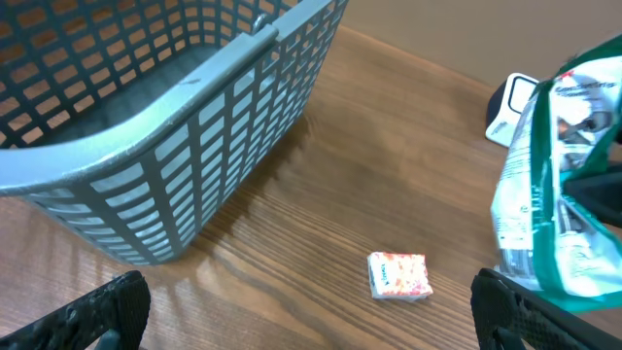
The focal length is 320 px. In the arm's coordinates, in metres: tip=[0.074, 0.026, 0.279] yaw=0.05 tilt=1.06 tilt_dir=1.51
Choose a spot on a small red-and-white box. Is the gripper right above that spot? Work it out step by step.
Small red-and-white box: pixel (399, 276)
Going straight down, the gripper lands: below the image
Error right in the image ~ 0.167 m
Error up in the image ~ 0.090 m
Image right, in the arm's axes = (cos(yaw), sin(yaw)) = (cos(0.05), sin(0.05)) = (0.999, 0.050)
Image up, in the arm's axes = (-sin(yaw), cos(yaw)) = (-0.050, 0.999)
Move = error right * image right + error up * image up = 0.167 * (0.999, 0.050) + 0.090 * (-0.050, 0.999) = (0.162, 0.098) m
New position = tip + move = (0.074, 0.026) + (0.162, 0.098) = (0.236, 0.124) m
Distance to move = sqrt(0.162**2 + 0.098**2) = 0.189 m
Lined up (within 0.02 m)? 0.189 >= 0.02, so no
